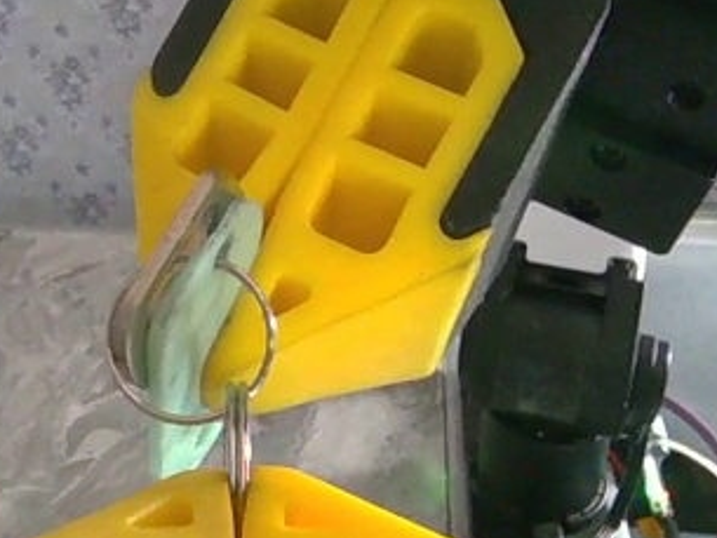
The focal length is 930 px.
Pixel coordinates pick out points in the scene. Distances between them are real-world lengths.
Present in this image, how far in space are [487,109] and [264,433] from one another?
18.14 inches

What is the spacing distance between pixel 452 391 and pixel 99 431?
217mm

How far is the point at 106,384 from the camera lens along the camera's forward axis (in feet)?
1.923

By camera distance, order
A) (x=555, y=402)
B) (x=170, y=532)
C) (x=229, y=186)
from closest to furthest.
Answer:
(x=170, y=532), (x=229, y=186), (x=555, y=402)

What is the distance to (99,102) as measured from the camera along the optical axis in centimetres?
75.8

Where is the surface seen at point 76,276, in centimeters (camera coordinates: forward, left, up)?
(68.2, 21.4, -0.6)

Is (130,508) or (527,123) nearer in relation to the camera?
(130,508)

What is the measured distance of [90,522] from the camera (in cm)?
7.9

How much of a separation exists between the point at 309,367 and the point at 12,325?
56.5 cm

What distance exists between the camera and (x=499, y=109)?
0.117 meters

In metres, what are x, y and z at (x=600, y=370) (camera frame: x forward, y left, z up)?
(0.416, -0.101, -0.042)

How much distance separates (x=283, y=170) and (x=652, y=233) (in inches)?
3.23

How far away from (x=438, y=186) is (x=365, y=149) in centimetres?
1.0

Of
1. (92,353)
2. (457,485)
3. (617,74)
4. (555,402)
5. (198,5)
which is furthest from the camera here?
(92,353)

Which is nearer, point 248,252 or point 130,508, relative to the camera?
point 130,508

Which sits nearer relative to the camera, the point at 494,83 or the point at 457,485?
the point at 494,83

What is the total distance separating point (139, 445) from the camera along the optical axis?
543mm

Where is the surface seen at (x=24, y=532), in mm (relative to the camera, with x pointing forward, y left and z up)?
(487, 179, -141)

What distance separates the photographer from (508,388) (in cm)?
43.0

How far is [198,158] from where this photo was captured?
0.124m

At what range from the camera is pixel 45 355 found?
0.606 meters

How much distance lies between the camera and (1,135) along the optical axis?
0.781 metres
